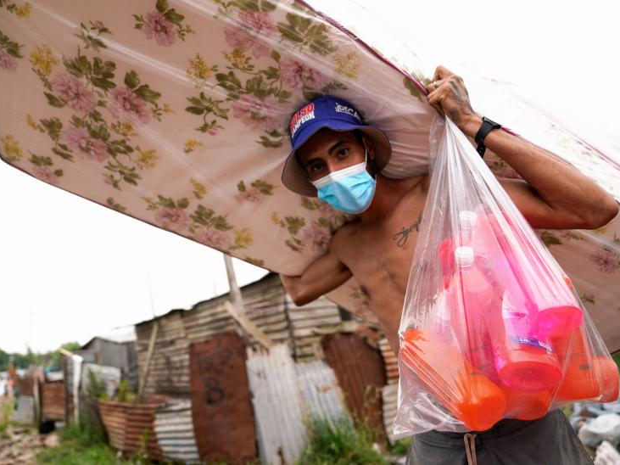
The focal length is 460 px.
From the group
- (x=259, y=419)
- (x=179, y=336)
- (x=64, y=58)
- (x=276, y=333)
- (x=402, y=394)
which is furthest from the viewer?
(x=179, y=336)

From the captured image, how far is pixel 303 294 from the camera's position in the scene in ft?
7.49

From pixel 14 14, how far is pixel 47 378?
73.2ft

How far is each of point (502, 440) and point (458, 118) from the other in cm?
100

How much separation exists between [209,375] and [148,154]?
239 inches

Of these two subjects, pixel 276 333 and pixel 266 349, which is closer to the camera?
pixel 266 349

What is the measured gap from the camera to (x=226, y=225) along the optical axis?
2182 millimetres

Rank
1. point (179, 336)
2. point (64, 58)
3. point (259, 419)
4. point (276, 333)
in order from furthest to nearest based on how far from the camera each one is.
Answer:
point (179, 336) > point (276, 333) > point (259, 419) > point (64, 58)

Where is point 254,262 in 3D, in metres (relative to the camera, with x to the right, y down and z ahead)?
(-0.28, 0.15, 2.33)

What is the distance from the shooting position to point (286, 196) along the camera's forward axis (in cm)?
210

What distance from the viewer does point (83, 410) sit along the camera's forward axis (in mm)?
12440

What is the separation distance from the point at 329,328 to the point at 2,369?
297 feet

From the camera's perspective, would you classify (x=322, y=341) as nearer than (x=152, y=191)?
No

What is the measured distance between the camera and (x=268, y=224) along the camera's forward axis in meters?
2.19

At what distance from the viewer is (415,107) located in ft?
5.26

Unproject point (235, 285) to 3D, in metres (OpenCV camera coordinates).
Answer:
(-1.51, 1.07, 9.35)

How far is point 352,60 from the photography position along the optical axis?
1.53 metres

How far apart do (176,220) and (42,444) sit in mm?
14794

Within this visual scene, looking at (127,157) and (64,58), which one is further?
(127,157)

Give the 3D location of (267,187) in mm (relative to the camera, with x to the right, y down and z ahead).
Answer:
(-190, -200, 2076)

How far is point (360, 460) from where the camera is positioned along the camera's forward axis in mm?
5974

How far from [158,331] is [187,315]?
1.64 metres

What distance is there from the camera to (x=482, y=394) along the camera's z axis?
1.03 m
